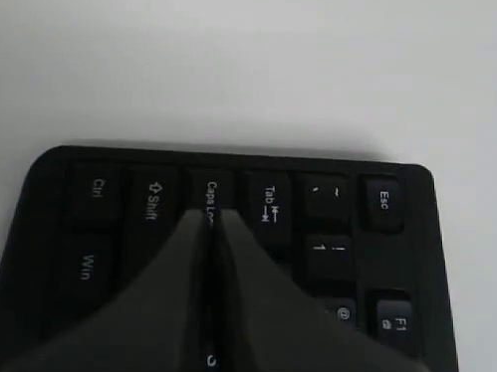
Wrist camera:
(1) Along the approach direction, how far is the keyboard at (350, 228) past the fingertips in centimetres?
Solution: Estimated 3.7 cm.
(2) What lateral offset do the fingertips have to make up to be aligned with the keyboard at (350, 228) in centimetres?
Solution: It's 4.6 cm right.
